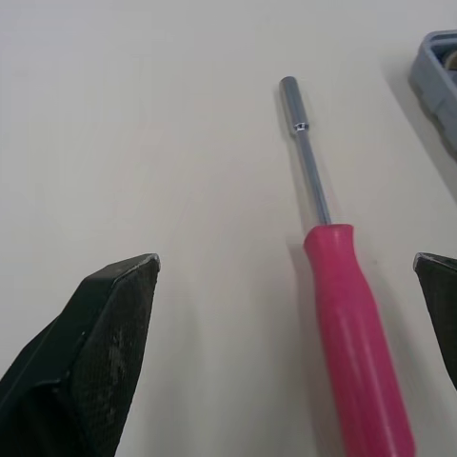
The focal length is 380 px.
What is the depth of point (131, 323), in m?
0.080
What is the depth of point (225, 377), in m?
0.131
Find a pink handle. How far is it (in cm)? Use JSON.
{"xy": [374, 424], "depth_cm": 11.3}
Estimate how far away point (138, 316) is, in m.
0.084
